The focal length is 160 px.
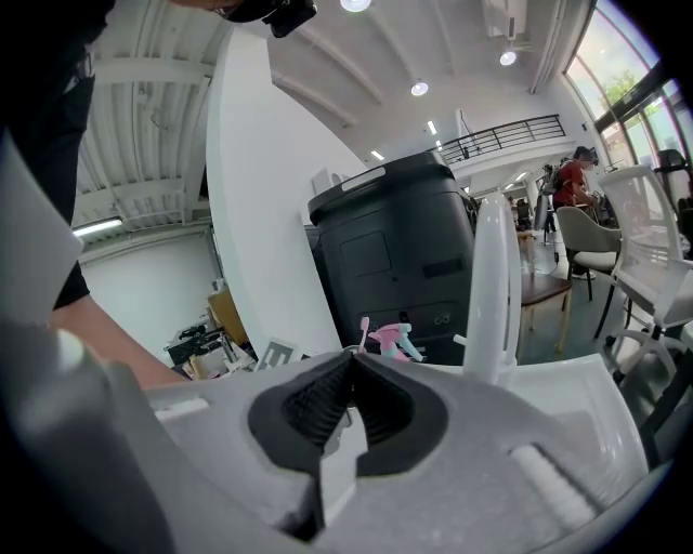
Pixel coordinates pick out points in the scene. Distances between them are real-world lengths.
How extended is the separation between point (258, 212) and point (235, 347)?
76.3cm

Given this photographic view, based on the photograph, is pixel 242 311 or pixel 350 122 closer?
pixel 242 311

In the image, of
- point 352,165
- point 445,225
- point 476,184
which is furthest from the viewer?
point 476,184

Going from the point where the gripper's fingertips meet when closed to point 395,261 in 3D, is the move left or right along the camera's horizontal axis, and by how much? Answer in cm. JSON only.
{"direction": "right", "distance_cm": 14.8}

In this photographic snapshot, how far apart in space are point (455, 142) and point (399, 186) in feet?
20.498

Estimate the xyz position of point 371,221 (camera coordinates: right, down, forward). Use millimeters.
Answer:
(71, -163, 483)

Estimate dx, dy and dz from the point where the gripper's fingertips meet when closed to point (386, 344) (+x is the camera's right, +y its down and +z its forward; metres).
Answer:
(0.077, 0.078, 0.182)

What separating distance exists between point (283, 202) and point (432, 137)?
6.540m

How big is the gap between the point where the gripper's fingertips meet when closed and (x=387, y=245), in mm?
419

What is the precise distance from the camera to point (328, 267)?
0.603 meters

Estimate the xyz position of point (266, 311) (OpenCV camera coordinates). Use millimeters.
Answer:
(-220, 98, 408)

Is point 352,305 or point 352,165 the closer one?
point 352,305

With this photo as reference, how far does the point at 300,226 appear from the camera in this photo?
0.537 meters

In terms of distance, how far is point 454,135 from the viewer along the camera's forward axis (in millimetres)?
3892

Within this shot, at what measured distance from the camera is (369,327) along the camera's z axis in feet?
1.858

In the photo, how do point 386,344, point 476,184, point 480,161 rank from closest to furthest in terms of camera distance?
point 386,344
point 480,161
point 476,184

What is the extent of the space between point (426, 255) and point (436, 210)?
0.441 ft

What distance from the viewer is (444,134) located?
399.3 centimetres

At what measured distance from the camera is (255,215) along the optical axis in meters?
0.412

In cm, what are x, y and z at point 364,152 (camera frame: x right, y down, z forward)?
(56.2, -442.8, 509.0)

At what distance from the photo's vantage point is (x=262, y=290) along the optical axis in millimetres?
408

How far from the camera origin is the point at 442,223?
0.417m

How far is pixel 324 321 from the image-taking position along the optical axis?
55.6 centimetres

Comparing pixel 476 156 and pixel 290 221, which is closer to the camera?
pixel 290 221

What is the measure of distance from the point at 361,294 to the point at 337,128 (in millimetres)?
6545

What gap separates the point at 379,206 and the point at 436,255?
0.223 meters

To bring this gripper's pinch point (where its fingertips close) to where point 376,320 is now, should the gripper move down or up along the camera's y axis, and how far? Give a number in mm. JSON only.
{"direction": "down", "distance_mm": 107}
